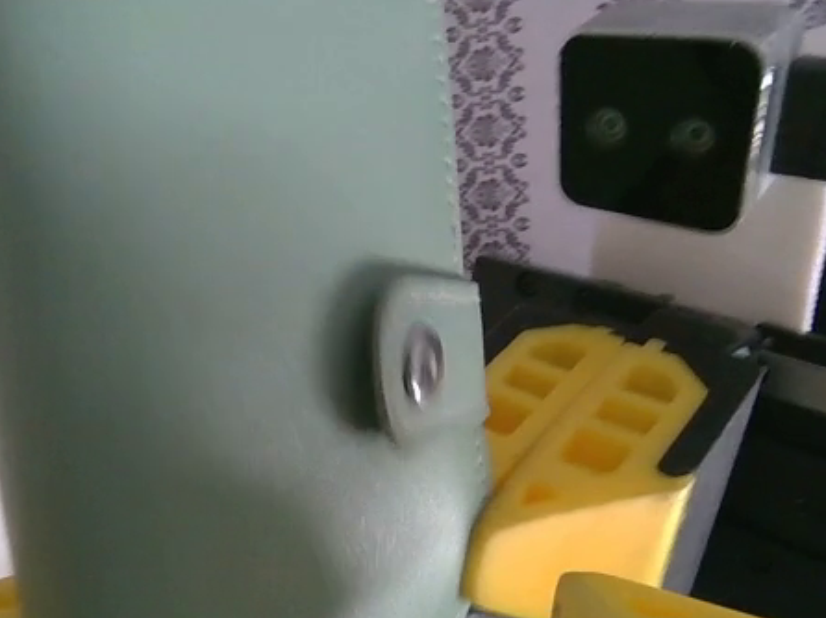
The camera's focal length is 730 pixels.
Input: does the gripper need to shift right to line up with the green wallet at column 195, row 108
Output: no
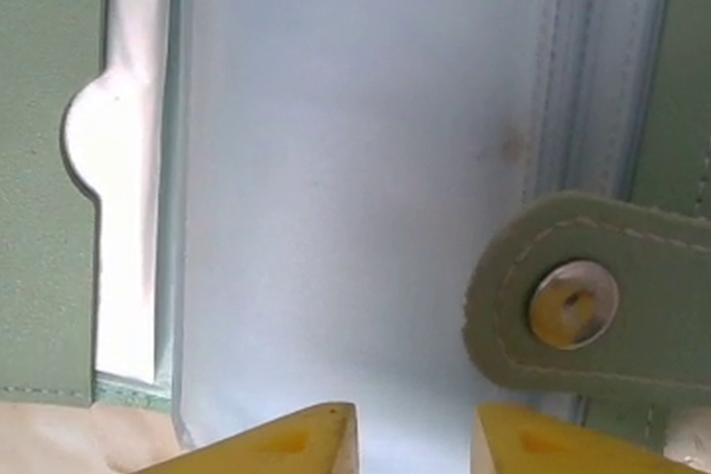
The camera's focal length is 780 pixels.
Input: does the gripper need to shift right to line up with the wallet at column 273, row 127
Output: no
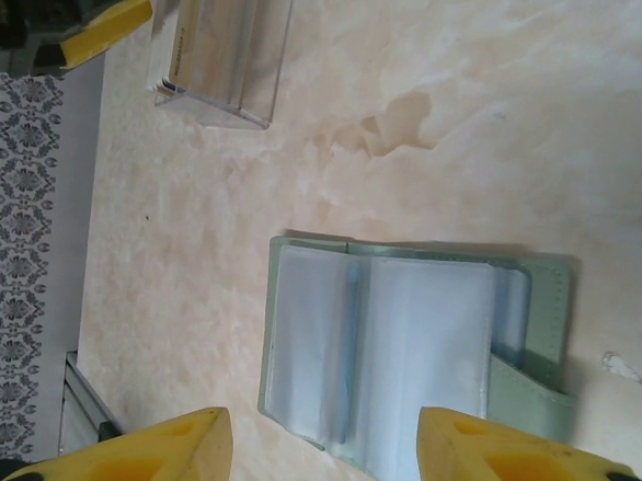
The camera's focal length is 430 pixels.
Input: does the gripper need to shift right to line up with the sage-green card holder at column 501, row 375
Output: yes
